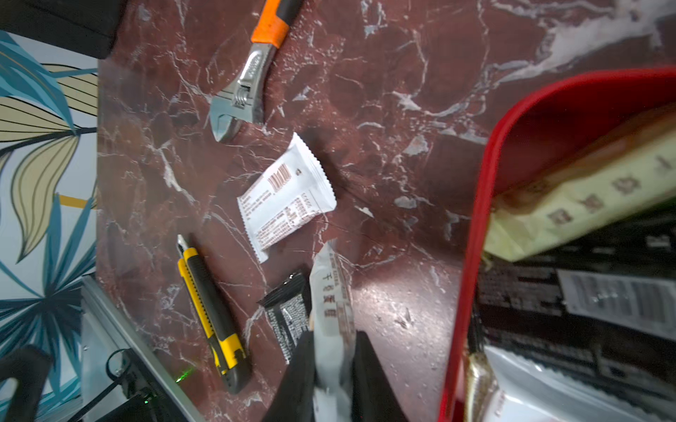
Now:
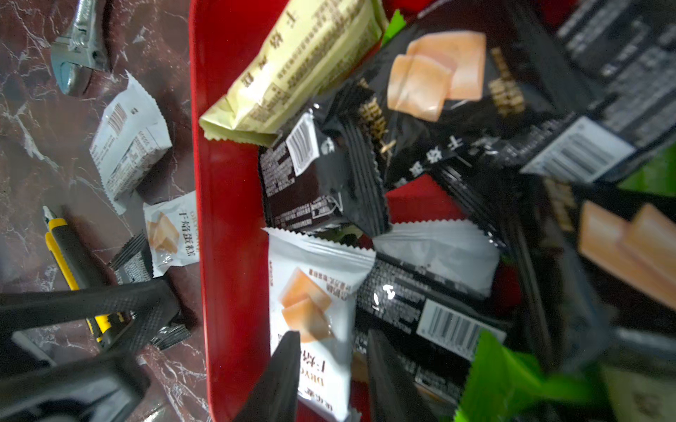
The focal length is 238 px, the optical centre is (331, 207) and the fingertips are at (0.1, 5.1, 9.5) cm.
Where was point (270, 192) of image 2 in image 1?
[489, 300]
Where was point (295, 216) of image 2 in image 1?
[545, 348]
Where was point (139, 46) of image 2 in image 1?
[300, 104]
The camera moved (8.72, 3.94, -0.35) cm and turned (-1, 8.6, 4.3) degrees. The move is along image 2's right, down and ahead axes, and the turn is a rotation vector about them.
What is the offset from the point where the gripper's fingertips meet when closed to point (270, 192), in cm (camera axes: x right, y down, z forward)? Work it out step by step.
Match in image 1: (489, 300)
Lens distortion: small
Without the rotation = (489, 300) rotated by (1, -8.6, -4.3) degrees = (447, 278)
Shift in x = 447 − 270 = 177 px
Pixels from centre = 447 − 331 = 116 px
Depth = (focal length × move right − pixels from centre × move ahead) / shift = (238 × 8.72 − 116 × (-0.35)) / 177 = (2075.36 − (-40.6)) / 177 = 2115.96 / 177 = 12.0 cm
Right of the camera = (x − centre x) × depth / focal length = (270 − 331) × 12.0 / 238 = -3.1 cm
Down from the camera = (y − centre y) × depth / focal length = (192 − 207) × 12.0 / 238 = -0.8 cm
Offset = (right, down, depth) − fingertips = (-3.1, -0.8, 12.0) − (0.1, 5.1, 9.5) = (-3.2, -5.9, 2.5) cm
Would closing now pinch that exact spot? no
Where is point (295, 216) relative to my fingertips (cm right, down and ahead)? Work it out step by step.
Match in image 1: (545, 348)
Lens distortion: small
Without the rotation = (545, 348) rotated by (1, -8.6, -4.3) degrees = (494, 314)
Shift in x = 494 − 295 = 199 px
Pixels from centre = 494 − 331 = 163 px
Depth = (focal length × move right − pixels from centre × move ahead) / shift = (238 × 8.72 − 163 × (-0.35)) / 199 = (2075.36 − (-57.05)) / 199 = 2132.41 / 199 = 10.7 cm
Right of the camera = (x − centre x) × depth / focal length = (295 − 331) × 10.7 / 238 = -1.6 cm
Down from the camera = (y − centre y) × depth / focal length = (216 − 207) × 10.7 / 238 = 0.4 cm
Offset = (right, down, depth) − fingertips = (-1.6, 0.4, 10.7) − (0.1, 5.1, 9.5) = (-1.7, -4.7, 1.2) cm
Would closing now pinch that exact spot? no
